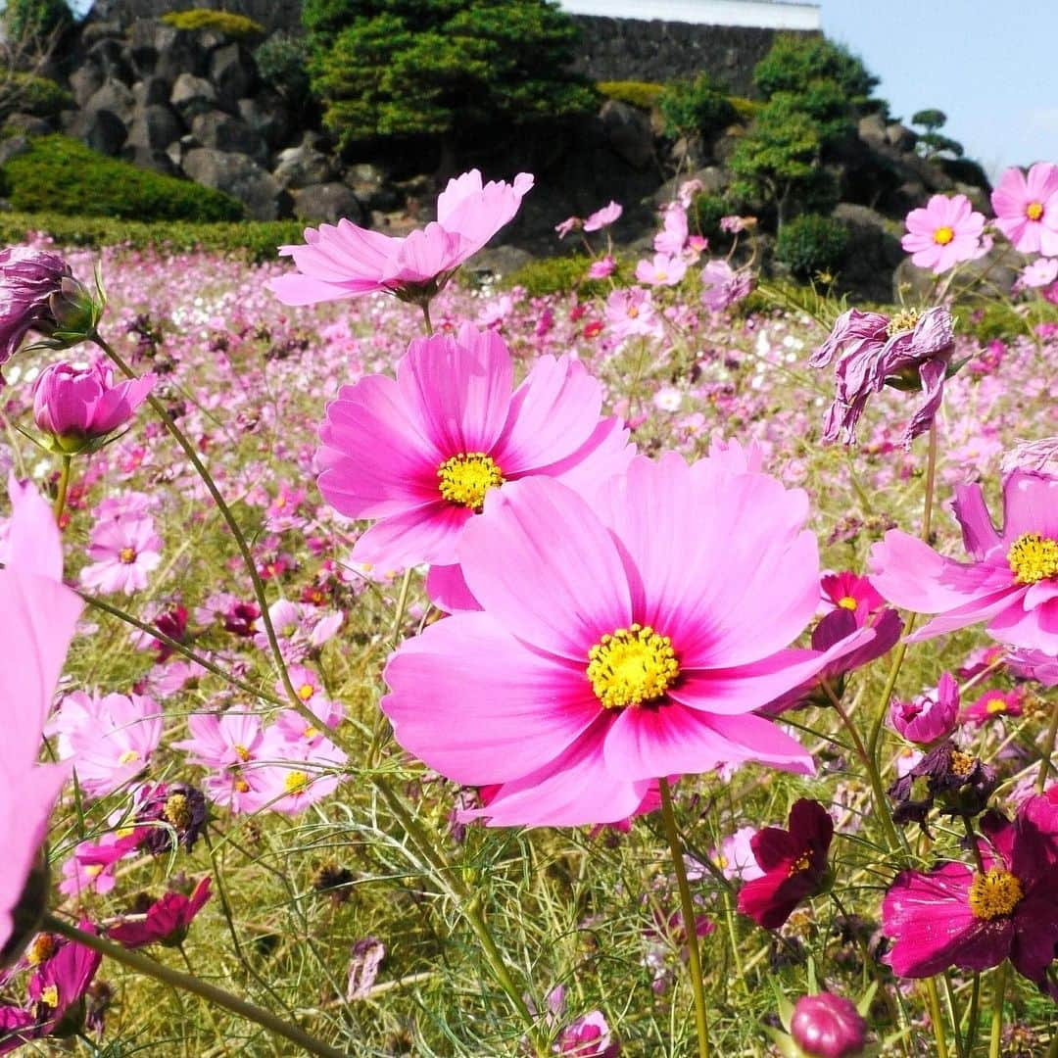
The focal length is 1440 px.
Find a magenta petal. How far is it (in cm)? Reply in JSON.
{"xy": [484, 700], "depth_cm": 25.9}
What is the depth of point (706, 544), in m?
0.263
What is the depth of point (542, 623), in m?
0.267
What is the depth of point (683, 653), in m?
0.271
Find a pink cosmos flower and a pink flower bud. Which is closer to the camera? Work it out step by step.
Pink cosmos flower: pixel (613, 642), depth ≈ 27.2 cm
Pink flower bud: pixel (84, 404), depth ≈ 36.2 cm
Depths: 27.2 < 36.2
Closer to the camera: pink cosmos flower
